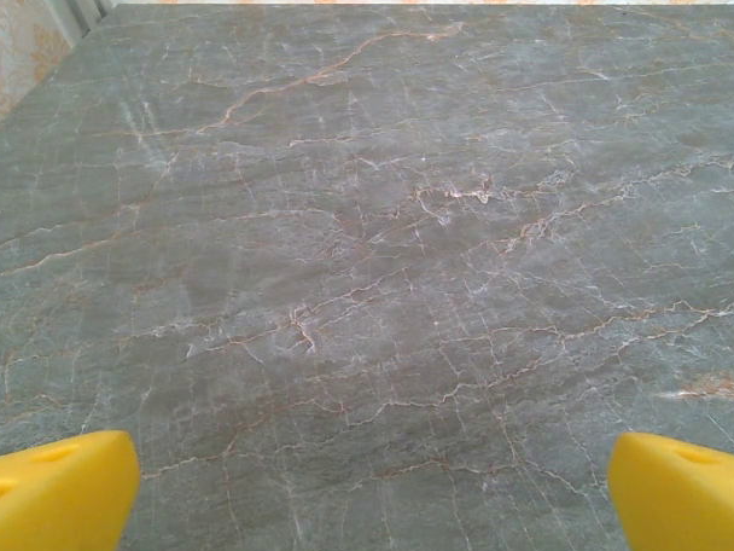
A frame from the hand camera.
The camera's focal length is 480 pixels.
What depth does the camera see the spot at pixel x=586, y=433 at in inches? Tell me briefly. -> The camera is 6.3 inches from the spot at pixel x=586, y=433.
The spot at pixel x=479, y=448 is how far from the camera in inches? Tell me briefly. -> Its depth is about 6.2 inches.
If you measured straight from the spot at pixel x=146, y=506 to the spot at pixel x=479, y=448 with a ruler, what would you get in inches? Tell me briefly. -> About 4.4 inches.
In terms of depth, which comes first from the camera: the spot at pixel x=80, y=317 or the spot at pixel x=501, y=149? Tell me briefly. -> The spot at pixel x=80, y=317 is nearer the lens.
The spot at pixel x=586, y=433 from the spot at pixel x=691, y=396, distance in inches? Tell me briefly. -> Around 1.6 inches.
How far does the spot at pixel x=426, y=493 lie from the point of view of this shot in inches? Tell me briefly. -> That's 5.9 inches.
